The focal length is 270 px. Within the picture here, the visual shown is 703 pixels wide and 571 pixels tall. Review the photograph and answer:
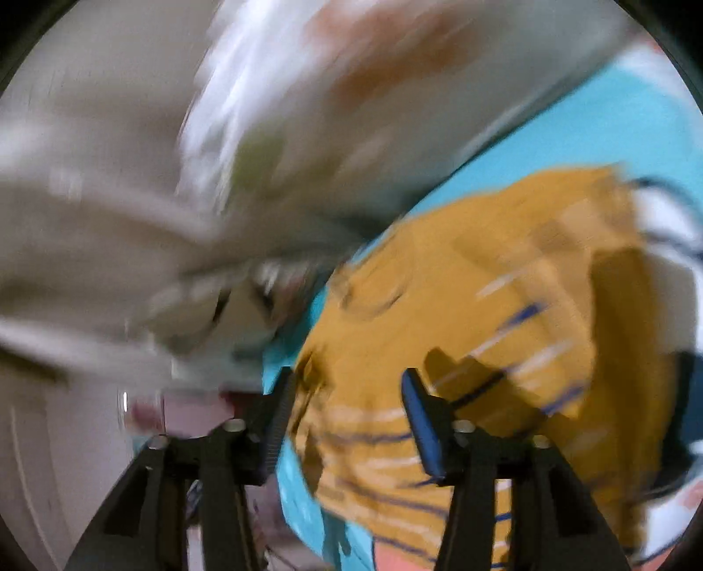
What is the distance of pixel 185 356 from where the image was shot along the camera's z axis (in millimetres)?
338

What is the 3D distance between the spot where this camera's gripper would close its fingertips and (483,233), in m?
0.112

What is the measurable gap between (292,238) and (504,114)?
0.279 metres

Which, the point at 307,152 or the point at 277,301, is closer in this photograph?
the point at 307,152

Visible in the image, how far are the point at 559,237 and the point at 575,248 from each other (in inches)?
0.42

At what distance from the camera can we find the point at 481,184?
171 mm

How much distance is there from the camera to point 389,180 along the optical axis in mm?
187

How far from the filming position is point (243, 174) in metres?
0.156

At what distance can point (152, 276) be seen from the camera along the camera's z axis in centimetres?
31.1

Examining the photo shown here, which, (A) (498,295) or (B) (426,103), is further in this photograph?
(A) (498,295)

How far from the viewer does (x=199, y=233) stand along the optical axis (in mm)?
280

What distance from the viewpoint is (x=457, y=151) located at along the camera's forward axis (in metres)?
0.153

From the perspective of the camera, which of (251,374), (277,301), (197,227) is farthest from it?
(251,374)

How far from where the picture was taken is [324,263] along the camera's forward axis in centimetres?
41.0

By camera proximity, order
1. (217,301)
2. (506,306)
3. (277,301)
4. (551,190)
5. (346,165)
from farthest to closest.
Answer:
(277,301), (217,301), (346,165), (506,306), (551,190)

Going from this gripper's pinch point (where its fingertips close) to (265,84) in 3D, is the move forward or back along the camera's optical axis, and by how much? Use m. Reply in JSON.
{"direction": "back", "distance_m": 0.031}

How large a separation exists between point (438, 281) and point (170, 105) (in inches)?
9.25

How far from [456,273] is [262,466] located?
0.157 meters

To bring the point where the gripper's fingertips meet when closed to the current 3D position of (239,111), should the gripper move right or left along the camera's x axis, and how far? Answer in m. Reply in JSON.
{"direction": "left", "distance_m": 0.061}

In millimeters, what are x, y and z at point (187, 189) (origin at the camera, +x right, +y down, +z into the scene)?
(-129, -91, 178)

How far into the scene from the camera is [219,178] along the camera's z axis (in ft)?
0.544

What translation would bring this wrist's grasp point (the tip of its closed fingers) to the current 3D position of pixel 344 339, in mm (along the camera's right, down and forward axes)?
(-4, 5, 164)

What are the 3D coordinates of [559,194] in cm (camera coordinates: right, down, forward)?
(11.0, -5.5, 9.9)

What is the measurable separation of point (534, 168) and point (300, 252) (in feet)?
1.046

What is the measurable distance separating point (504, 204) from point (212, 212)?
223 millimetres

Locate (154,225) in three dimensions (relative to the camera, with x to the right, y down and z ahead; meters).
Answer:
(-0.221, -0.087, 0.243)

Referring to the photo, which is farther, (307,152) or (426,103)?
(307,152)
